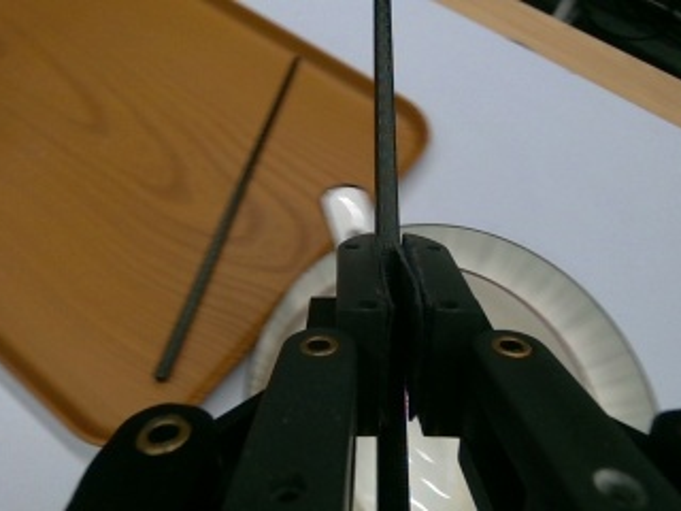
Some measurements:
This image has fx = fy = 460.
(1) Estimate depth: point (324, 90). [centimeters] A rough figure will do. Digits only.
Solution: 32
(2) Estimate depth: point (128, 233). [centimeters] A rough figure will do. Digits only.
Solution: 25
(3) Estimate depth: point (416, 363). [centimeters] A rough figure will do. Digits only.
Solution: 8
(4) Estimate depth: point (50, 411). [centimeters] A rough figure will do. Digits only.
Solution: 20
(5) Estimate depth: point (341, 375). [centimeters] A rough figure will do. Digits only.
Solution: 7
